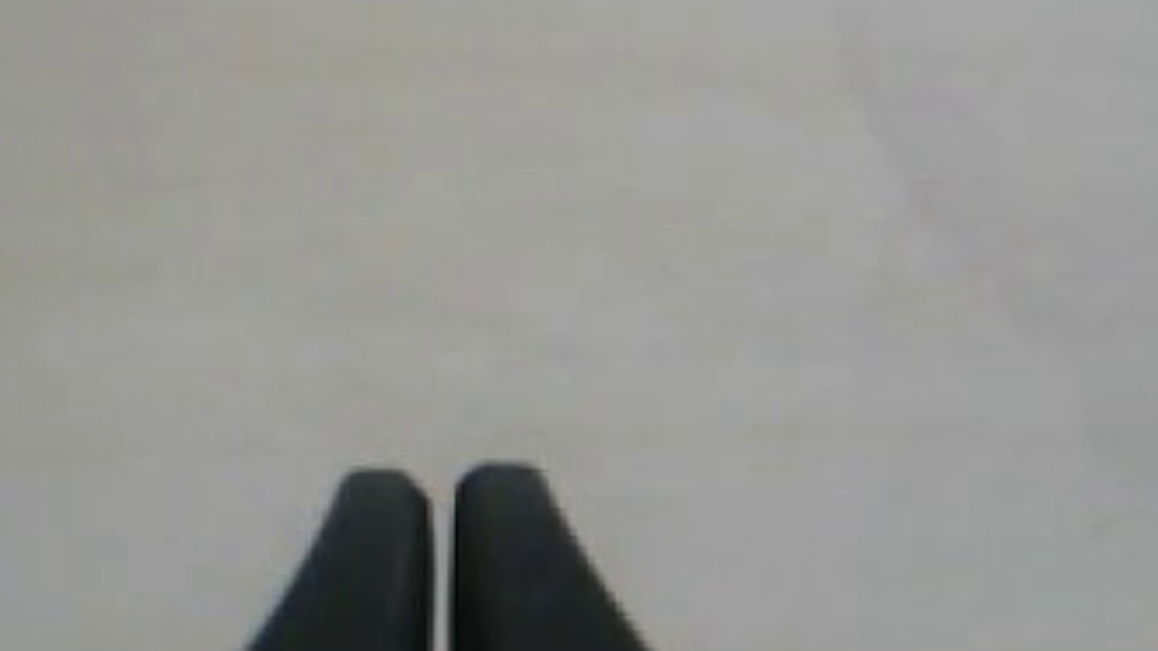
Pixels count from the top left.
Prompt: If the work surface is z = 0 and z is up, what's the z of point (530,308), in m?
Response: Its height is 0.000 m.

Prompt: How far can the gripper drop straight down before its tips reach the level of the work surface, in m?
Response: I'd estimate 0.169 m.

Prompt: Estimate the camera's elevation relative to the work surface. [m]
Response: The camera is at 0.265 m.

